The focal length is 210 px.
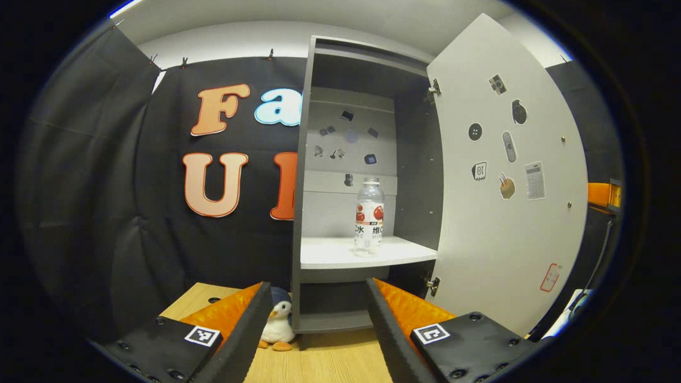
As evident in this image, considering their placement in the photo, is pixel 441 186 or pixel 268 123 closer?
pixel 441 186

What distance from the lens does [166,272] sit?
0.64 meters

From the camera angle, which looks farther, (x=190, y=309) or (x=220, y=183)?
(x=220, y=183)

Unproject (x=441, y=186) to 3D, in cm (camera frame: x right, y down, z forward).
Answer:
(26.4, -1.6, 47.9)

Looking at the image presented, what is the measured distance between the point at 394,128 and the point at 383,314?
77.0 cm

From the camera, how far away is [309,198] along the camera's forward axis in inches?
25.94

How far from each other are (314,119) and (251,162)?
331 mm

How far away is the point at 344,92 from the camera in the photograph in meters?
0.71

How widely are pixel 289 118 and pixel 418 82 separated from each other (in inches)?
22.39

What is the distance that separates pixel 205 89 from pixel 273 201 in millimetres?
757

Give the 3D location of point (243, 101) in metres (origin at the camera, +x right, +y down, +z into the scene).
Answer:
(-0.441, -0.484, 0.785)

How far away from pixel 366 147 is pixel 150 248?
1086 millimetres

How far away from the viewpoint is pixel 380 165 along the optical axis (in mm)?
725

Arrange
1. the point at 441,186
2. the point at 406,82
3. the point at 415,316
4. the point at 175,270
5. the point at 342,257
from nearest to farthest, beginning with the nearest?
the point at 415,316 < the point at 342,257 < the point at 441,186 < the point at 406,82 < the point at 175,270

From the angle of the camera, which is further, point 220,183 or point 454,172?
point 220,183

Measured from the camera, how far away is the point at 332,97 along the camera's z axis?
0.70 meters

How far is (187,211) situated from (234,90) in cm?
69.6

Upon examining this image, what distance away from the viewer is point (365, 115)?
0.73 metres

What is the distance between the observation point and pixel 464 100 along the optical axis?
36.6cm

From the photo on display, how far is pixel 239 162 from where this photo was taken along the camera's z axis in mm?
757

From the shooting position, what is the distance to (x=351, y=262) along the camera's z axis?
0.38 metres

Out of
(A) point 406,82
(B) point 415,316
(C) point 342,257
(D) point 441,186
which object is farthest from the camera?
(A) point 406,82

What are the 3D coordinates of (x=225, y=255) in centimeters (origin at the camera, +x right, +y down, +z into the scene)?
(-48.7, 31.7, 73.4)
